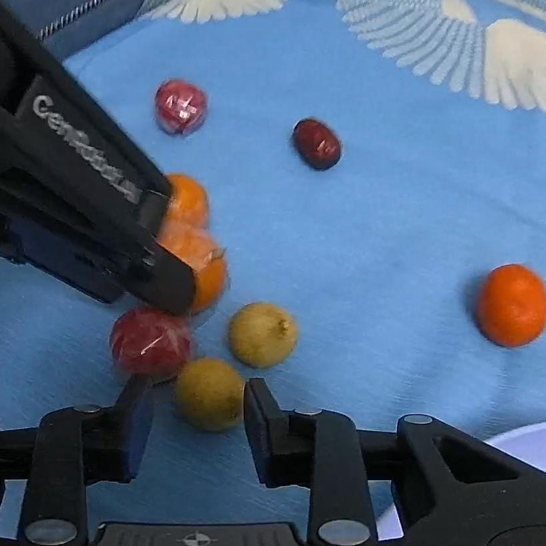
[INFO] range to the small yellow fruit @ (263, 334): 19.1 cm
[INFO] the orange fruit @ (511, 301) depth estimate: 18.7 cm
[INFO] the small yellow fruit @ (263, 334) measured width: 2.7 cm
